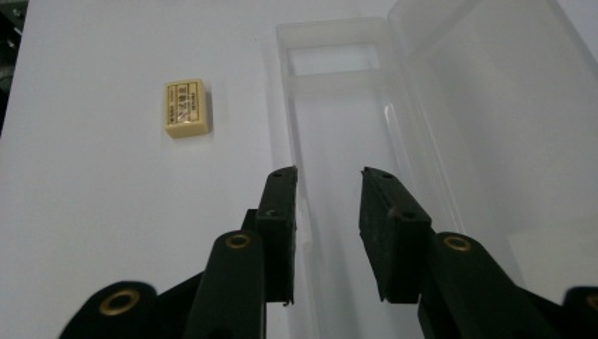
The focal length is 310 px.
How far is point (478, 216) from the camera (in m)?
0.17
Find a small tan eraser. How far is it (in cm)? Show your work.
Position in the image: (185, 115)
Opposite edges: (182, 80), (187, 136)
Size in the image = √((187 − 182)² + (136 − 80)²) = 56 px
Actual size ≈ 3.5 cm
Depth = focal length × actual size ÷ size in the image = 310 × 3.5 ÷ 56 = 19.4 cm
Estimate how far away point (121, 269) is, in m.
0.15
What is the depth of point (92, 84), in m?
0.20
